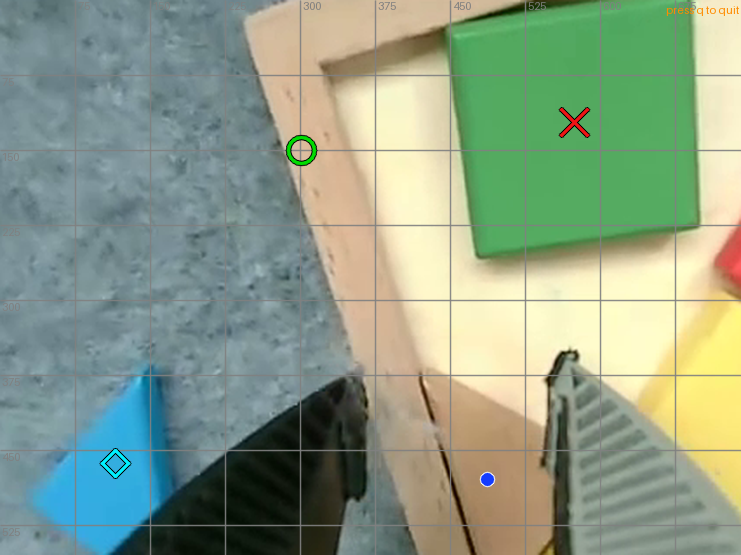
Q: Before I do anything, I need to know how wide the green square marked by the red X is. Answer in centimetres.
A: 3.5
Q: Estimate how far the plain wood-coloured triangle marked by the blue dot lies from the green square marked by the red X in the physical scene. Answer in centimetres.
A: 6.2
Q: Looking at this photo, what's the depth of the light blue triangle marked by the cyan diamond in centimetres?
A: 14.0
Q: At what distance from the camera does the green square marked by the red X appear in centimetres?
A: 11.7
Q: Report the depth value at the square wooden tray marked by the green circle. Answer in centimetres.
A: 12.2
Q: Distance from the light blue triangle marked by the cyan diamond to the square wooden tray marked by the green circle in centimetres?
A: 6.6
